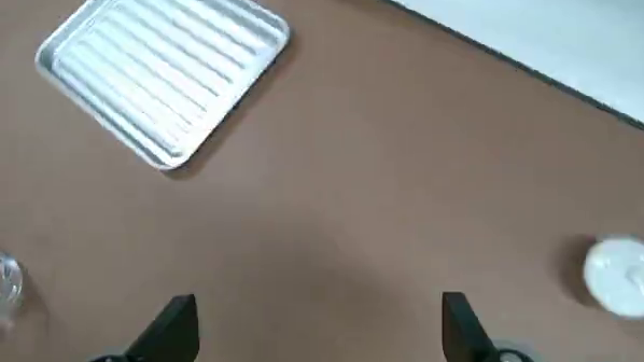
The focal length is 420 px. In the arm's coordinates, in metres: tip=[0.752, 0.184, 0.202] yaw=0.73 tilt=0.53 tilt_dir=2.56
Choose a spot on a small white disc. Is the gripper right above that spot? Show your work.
Small white disc: at (626, 275)
Spot straight below the gripper: (374, 309)
Error right in the image ~ 0.175 m
Error up in the image ~ 0.018 m
Image right, in the arm's axes = (cos(yaw), sin(yaw)) = (cos(0.73), sin(0.73)) = (0.745, 0.667)
Image up, in the arm's axes = (-sin(yaw), cos(yaw)) = (-0.667, 0.745)
Move = error right * image right + error up * image up = 0.175 * (0.745, 0.667) + 0.018 * (-0.667, 0.745) = (0.118, 0.130) m
Goal = tip + move = (0.752, 0.184) + (0.118, 0.130) = (0.870, 0.314) m
Distance to move = sqrt(0.118**2 + 0.130**2) = 0.176 m
Lined up (within 0.02 m)? 0.176 >= 0.02, so no
